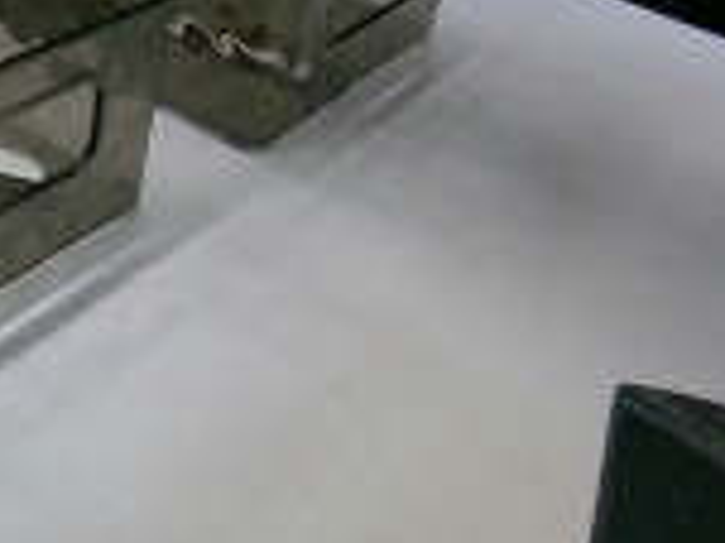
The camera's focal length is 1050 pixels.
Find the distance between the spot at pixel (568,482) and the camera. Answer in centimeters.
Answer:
30.0
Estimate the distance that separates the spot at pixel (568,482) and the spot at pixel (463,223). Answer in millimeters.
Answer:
117
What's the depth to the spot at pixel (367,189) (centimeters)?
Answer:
38.9
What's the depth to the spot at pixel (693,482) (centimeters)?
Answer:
9.0
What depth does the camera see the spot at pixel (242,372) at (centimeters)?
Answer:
29.8
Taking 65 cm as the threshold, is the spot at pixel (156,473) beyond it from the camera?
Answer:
No.
